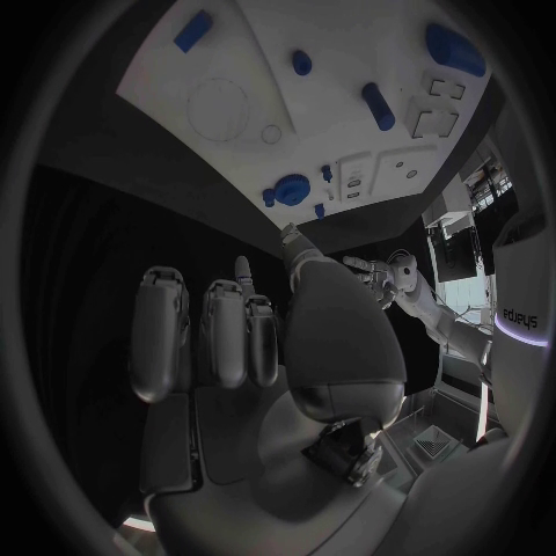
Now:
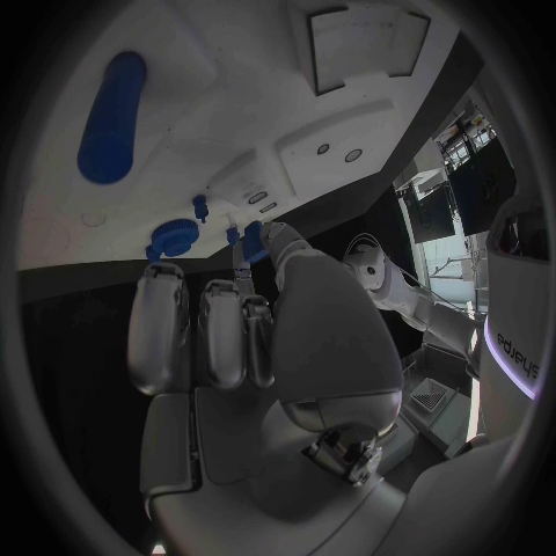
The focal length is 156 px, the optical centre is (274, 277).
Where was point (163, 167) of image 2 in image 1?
[332, 134]
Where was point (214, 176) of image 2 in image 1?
[344, 157]
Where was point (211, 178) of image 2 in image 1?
[342, 157]
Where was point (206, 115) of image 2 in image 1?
[366, 123]
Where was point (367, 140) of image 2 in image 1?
[421, 166]
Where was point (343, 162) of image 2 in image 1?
[405, 177]
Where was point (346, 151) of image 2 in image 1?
[409, 169]
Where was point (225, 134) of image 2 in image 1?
[365, 136]
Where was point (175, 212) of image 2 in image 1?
[308, 169]
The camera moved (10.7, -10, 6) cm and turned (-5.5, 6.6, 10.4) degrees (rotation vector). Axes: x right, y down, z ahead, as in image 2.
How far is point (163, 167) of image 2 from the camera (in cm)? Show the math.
Match in image 1: (332, 134)
Lens distortion: too large to triangulate
Estimated depth ≈ 8.5 cm
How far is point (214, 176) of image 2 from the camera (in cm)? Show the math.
Match in image 1: (344, 157)
Lens distortion: too large to triangulate
Estimated depth ≈ 12.4 cm
